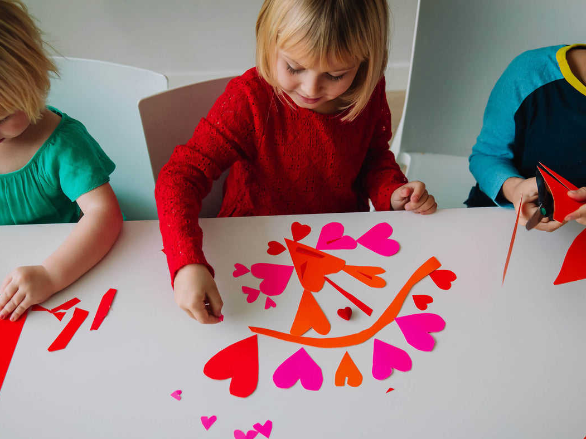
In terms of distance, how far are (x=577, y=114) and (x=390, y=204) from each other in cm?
42

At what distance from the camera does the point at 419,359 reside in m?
0.63

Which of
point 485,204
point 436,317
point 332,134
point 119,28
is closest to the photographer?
point 436,317

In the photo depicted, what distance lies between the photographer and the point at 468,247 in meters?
0.79

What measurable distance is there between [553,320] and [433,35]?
0.85 metres

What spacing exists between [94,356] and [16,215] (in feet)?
1.64

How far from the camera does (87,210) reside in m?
0.85

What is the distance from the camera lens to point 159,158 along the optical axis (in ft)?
3.33

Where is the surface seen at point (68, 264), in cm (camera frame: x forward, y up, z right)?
(71, -7, -35)

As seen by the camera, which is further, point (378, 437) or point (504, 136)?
point (504, 136)

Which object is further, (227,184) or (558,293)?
(227,184)

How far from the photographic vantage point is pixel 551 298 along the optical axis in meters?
0.72

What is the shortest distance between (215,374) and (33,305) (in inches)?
12.3

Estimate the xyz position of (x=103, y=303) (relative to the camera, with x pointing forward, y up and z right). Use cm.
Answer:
(69, -13, -29)

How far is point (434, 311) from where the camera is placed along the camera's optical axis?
0.69 meters

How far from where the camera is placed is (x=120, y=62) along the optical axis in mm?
2423

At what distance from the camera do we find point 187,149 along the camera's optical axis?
2.80 ft

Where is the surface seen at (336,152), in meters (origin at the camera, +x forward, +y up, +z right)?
(0.95, 0.14, 0.09)

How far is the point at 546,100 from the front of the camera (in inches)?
37.8

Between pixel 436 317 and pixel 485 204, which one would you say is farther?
pixel 485 204

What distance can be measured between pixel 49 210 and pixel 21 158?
13 cm

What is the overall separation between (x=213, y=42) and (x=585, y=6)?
1758 mm

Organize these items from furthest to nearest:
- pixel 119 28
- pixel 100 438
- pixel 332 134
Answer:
pixel 119 28, pixel 332 134, pixel 100 438
